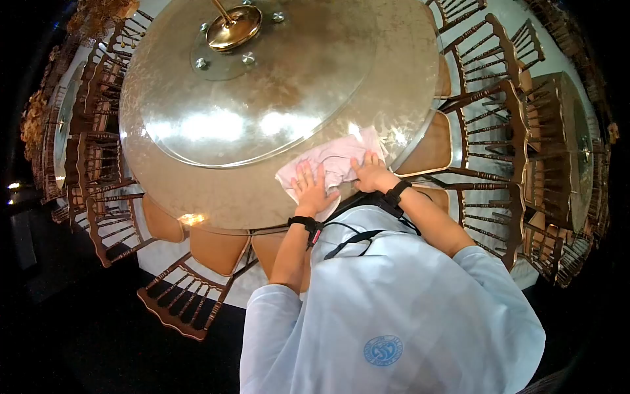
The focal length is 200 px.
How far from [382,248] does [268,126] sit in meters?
0.466

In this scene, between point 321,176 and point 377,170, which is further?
point 321,176

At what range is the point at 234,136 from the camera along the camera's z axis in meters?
0.587

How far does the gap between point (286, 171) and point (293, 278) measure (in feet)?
1.027

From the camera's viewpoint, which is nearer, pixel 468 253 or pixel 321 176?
pixel 468 253

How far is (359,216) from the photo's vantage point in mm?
503

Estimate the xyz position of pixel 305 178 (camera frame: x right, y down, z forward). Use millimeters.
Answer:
(-34, -32, 584)

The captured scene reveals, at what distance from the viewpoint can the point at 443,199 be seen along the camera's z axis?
0.892 metres

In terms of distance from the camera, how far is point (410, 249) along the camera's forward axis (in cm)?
31.2

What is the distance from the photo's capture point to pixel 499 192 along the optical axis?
4.418 ft

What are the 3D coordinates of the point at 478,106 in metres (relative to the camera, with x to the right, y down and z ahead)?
(1.393, -0.719, 1.228)

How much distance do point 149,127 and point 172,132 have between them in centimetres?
13.3

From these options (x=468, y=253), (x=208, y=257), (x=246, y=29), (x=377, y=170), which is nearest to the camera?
(x=468, y=253)

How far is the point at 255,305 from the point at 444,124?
1.071 metres

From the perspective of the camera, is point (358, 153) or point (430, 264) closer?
point (430, 264)

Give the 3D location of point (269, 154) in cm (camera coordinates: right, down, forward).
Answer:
(-14.5, -10.5, 59.6)

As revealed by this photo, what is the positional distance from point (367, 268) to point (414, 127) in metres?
0.464

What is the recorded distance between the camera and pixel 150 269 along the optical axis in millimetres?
1152

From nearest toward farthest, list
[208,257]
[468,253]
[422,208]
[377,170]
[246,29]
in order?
[468,253], [422,208], [377,170], [246,29], [208,257]

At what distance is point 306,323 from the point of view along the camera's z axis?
24.1 cm

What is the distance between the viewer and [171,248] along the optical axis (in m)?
1.302

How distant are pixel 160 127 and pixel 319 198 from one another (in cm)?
65.4

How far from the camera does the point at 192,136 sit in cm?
57.9
